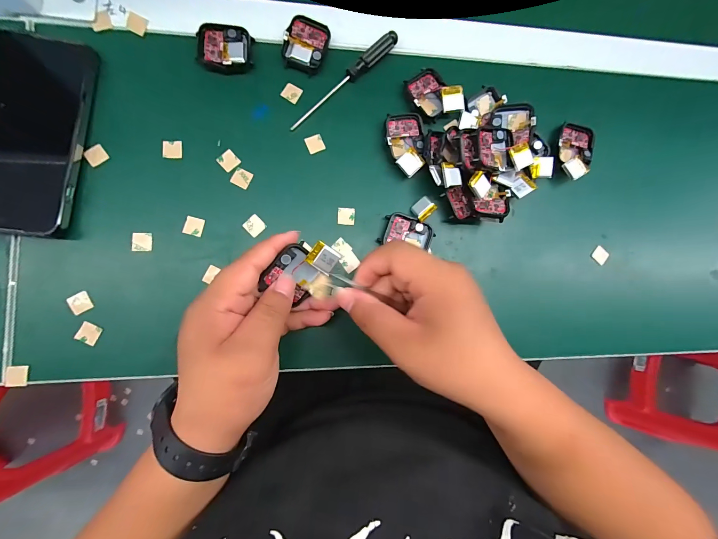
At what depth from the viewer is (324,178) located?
0.285 metres

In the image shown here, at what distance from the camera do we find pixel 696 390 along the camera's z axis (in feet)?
3.550

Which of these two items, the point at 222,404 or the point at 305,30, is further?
the point at 305,30

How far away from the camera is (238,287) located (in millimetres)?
203

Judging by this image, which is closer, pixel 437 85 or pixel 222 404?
pixel 222 404

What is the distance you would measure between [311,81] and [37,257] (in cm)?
27.3

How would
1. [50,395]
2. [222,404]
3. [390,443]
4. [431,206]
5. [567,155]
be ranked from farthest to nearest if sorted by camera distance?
[50,395], [567,155], [431,206], [390,443], [222,404]

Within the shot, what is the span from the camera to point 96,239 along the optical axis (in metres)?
0.256

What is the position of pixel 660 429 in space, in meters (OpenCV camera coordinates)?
(0.921, 0.490, 0.945)

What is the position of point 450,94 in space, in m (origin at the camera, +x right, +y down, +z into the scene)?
(0.085, -0.162, 0.286)

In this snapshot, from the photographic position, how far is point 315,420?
0.264 m

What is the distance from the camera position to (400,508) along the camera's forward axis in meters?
0.212

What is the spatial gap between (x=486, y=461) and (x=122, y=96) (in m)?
0.420

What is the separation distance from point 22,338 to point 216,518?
0.208 meters

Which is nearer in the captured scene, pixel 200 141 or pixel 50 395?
pixel 200 141

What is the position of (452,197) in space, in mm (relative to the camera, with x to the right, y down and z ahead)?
(86, -67, 287)

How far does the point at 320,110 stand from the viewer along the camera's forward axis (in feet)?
0.937

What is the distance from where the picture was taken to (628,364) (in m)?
1.022

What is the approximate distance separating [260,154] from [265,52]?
0.308ft

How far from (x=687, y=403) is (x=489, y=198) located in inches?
56.33

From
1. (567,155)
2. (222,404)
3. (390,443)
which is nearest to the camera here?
(222,404)

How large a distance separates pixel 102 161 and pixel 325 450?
30.1 centimetres

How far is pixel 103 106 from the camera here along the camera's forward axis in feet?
0.849
